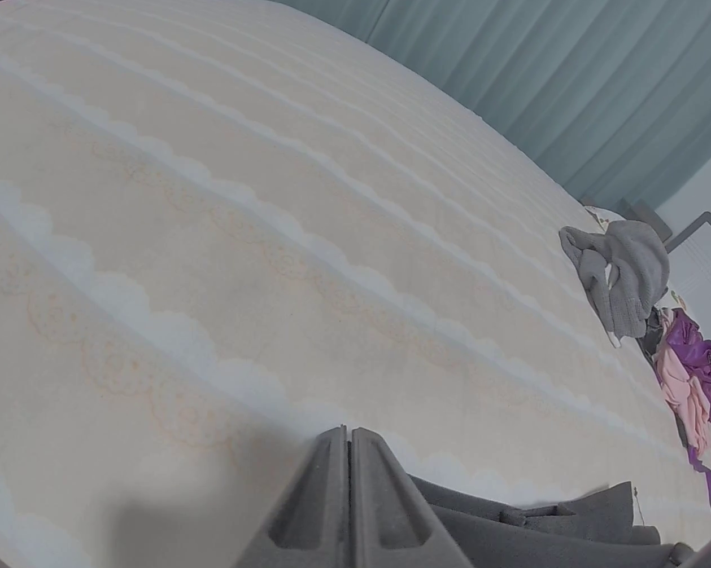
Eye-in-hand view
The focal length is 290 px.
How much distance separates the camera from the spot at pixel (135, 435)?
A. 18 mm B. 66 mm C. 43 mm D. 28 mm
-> B.
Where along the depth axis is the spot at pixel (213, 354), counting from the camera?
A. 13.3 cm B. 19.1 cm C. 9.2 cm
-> C.
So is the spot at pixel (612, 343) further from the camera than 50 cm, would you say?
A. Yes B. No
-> B.
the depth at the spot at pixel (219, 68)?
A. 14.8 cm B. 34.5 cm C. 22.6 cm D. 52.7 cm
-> C.
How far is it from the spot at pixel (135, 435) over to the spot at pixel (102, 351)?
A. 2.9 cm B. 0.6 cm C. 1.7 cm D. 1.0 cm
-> A.
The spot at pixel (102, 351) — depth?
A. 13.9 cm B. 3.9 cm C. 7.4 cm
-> C.
